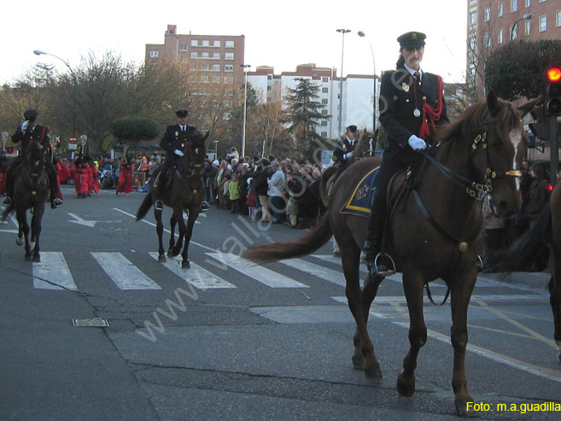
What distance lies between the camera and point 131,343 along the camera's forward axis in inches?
274

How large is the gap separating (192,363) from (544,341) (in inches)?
149

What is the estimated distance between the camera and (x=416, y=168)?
5734 millimetres

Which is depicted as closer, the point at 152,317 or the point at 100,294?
the point at 152,317

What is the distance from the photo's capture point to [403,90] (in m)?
6.09

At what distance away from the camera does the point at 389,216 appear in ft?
19.2

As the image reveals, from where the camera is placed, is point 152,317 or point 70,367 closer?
point 70,367

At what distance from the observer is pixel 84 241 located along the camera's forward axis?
16344mm

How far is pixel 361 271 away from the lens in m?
13.4

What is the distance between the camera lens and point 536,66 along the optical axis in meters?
22.5

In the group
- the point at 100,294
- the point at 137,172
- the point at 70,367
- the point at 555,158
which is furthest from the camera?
the point at 137,172

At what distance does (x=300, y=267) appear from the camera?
536 inches

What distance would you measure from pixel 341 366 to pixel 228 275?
6046mm

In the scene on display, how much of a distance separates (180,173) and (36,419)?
9440mm

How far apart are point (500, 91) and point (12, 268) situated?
17.0 metres

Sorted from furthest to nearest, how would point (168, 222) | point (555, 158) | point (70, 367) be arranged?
point (168, 222), point (555, 158), point (70, 367)

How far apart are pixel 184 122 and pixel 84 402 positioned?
979 centimetres

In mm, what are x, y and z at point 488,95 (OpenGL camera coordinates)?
(1401, 775, -4891)

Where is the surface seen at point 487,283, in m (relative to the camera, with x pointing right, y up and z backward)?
(3.55, -1.26, -12.44)

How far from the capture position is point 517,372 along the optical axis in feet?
20.2

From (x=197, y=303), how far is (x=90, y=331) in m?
2.15

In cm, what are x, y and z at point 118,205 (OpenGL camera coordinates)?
(-609, 19, -2731)

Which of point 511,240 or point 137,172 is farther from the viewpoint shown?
point 137,172
